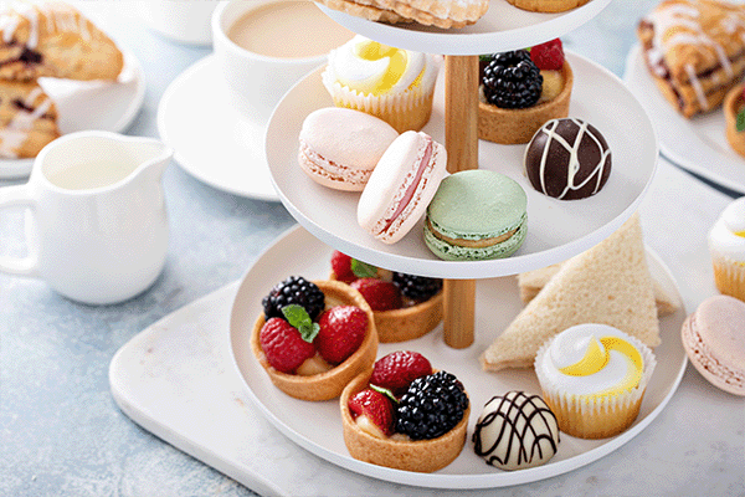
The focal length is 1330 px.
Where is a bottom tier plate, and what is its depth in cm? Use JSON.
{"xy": [457, 362], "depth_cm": 64.7}
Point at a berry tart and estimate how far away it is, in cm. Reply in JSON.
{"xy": [405, 414], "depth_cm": 57.4}
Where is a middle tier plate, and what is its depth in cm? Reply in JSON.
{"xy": [541, 210], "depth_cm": 56.5}
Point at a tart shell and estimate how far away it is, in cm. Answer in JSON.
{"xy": [399, 447], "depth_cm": 57.6}
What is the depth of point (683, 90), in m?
0.785
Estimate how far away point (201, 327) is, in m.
0.674
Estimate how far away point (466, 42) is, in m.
0.499
